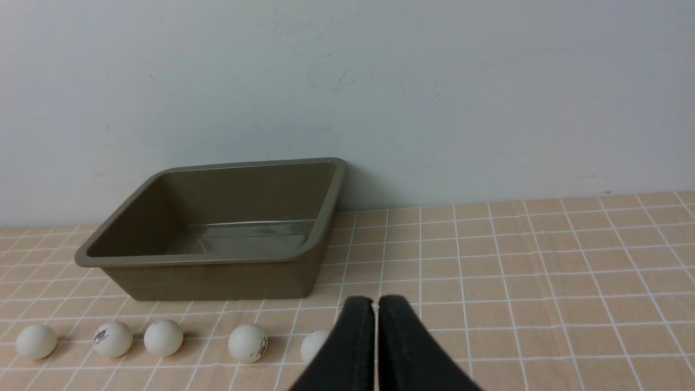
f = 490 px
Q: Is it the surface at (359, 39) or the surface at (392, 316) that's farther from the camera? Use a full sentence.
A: Of the surface at (359, 39) and the surface at (392, 316), the one farther from the camera is the surface at (359, 39).
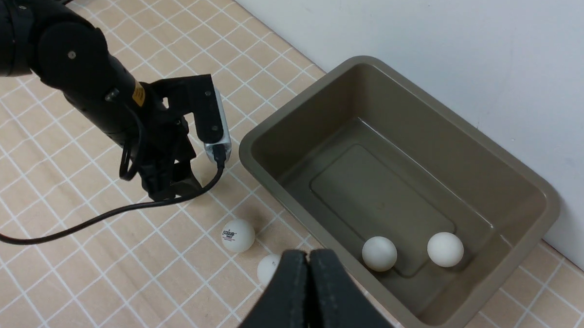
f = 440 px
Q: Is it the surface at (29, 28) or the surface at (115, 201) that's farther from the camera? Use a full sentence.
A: Of the surface at (29, 28) and the surface at (115, 201), the one farther from the camera is the surface at (115, 201).
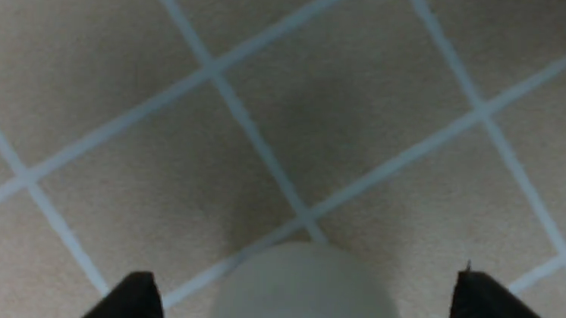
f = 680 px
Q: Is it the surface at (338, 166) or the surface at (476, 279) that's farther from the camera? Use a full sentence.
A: Of the surface at (338, 166) and the surface at (476, 279), the one farther from the camera is the surface at (338, 166).
